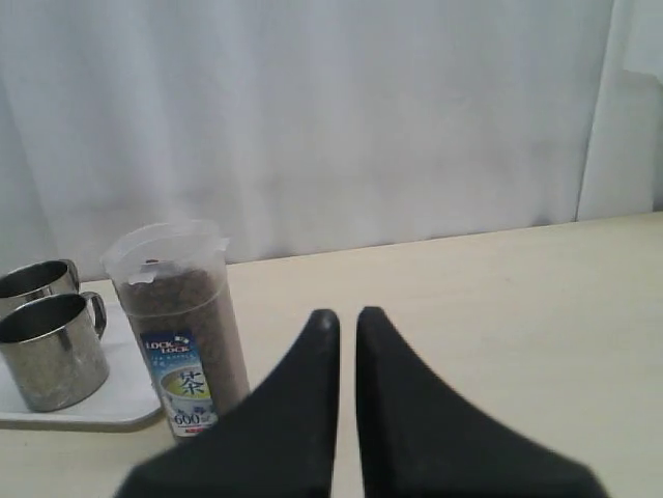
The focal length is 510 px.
camera-to-point (320, 109) distance:
65 cm
measured depth of point (241, 273):
72 cm
measured depth of point (229, 78):
63 cm
camera depth of point (410, 102):
65 cm
point (574, 244) observed depth:
67 cm
point (229, 78) distance from point (410, 102):
23 cm
